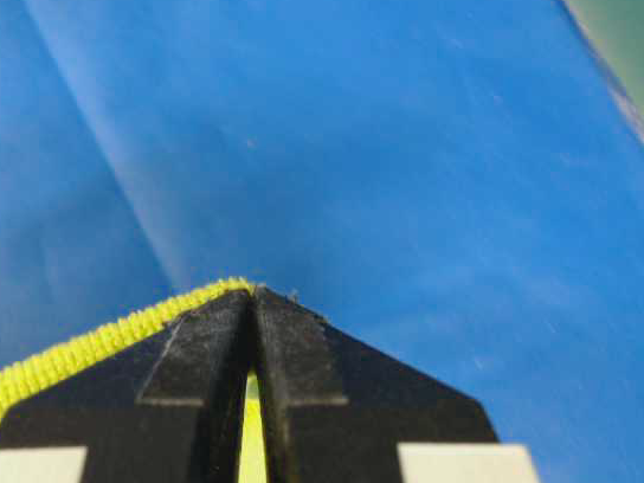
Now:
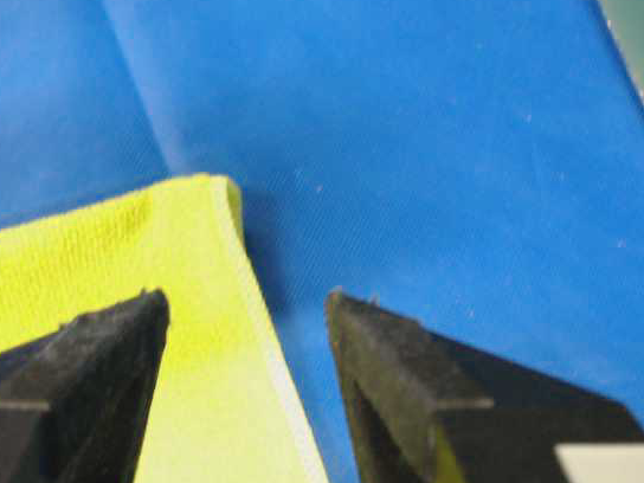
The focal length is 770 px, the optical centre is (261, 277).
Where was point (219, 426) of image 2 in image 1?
hidden
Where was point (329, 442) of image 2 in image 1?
hidden
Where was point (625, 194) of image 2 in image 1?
[550, 104]
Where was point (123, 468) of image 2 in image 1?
on the gripper
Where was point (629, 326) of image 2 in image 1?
[566, 235]
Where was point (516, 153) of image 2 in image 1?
[433, 78]
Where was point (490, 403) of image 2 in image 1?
on the gripper
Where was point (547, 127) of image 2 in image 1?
[463, 47]
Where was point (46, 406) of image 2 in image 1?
on the gripper
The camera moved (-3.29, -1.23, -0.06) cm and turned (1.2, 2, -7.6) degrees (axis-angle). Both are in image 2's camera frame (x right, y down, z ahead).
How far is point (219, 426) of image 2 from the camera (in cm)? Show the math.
In image 1: hidden, so can't triangulate
Estimated depth ≈ 24.6 cm
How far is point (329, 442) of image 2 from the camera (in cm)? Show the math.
In image 1: hidden, so can't triangulate
Estimated depth ≈ 25.0 cm
